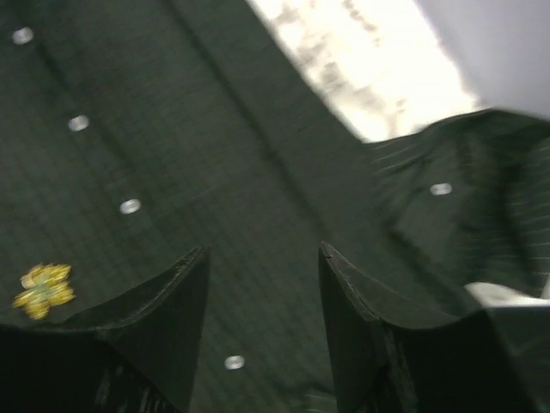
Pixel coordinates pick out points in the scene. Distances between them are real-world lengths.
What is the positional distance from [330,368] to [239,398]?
0.281ft

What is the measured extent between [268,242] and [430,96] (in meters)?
0.252

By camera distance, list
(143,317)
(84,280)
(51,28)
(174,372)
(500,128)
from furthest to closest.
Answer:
(500,128) > (51,28) > (84,280) > (174,372) > (143,317)

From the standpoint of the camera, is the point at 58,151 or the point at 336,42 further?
the point at 336,42

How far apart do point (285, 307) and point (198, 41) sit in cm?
27.7

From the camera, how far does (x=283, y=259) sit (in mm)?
316

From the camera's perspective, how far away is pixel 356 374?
0.080m

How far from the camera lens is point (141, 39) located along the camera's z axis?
0.331 m

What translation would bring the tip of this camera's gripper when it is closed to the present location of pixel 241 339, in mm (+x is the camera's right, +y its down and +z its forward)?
(-26, 97, 151)

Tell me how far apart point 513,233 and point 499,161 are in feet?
0.265

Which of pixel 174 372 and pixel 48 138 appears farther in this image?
pixel 48 138

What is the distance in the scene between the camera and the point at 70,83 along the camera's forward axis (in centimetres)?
31.0

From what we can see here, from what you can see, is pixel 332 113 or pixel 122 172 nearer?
pixel 122 172

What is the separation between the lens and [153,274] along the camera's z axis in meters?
0.296

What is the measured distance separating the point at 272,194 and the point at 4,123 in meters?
0.247

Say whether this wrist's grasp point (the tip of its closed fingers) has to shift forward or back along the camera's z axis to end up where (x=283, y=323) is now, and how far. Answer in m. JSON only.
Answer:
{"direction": "forward", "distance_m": 0.159}

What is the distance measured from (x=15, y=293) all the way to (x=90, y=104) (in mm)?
175

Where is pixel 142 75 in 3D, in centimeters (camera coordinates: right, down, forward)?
(-13.1, -12.9, 32.5)

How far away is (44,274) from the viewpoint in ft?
0.920

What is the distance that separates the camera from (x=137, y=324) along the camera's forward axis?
0.072m

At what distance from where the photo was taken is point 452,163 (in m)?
0.367

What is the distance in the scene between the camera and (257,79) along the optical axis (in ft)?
1.134

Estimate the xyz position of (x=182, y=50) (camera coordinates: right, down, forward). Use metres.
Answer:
(-0.095, -0.158, 0.336)

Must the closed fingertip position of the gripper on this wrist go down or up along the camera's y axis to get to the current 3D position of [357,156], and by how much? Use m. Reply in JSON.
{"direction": "up", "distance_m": 0.074}

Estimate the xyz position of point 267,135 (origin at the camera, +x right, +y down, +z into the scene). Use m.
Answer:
(-0.010, -0.072, 0.336)

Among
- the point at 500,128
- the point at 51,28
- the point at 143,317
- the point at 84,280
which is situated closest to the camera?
the point at 143,317

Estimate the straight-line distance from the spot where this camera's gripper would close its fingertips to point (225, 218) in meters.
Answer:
0.173
